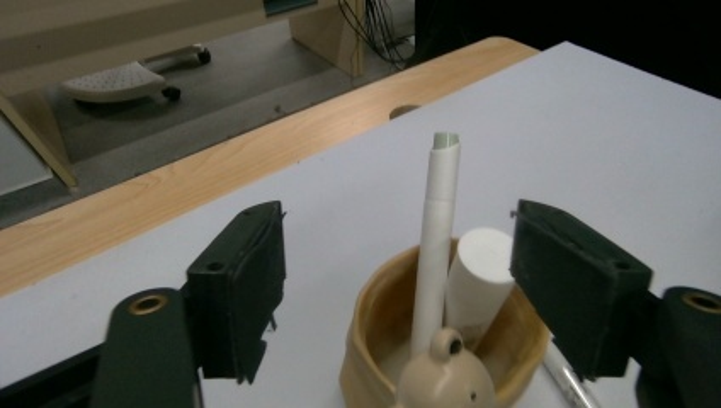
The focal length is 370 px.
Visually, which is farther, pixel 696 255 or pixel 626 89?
pixel 626 89

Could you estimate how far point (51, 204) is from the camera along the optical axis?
3.752 feet

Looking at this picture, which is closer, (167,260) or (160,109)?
(167,260)

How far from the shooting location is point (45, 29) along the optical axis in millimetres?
958

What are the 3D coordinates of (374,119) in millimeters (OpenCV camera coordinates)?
(15, -92, 403)

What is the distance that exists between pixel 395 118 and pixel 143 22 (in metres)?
1.08

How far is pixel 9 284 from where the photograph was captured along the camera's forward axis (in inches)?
10.51

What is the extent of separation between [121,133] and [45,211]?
42.4 cm

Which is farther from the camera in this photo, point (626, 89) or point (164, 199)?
point (626, 89)

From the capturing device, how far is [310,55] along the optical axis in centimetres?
184.7

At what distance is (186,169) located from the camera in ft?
1.15

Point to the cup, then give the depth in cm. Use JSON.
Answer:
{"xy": [442, 339], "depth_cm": 10.3}

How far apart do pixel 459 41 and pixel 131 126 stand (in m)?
1.32

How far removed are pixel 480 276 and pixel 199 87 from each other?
178.7cm

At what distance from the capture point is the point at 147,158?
51.84 inches

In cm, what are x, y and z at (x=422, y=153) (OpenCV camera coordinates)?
(5.4, -4.5, 32.8)

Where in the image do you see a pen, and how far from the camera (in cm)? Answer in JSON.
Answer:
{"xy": [437, 247], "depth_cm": 15.0}

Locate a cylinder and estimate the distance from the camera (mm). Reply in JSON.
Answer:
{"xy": [478, 281], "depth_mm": 130}

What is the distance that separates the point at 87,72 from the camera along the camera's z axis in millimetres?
1067

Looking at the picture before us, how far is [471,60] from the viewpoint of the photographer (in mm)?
494
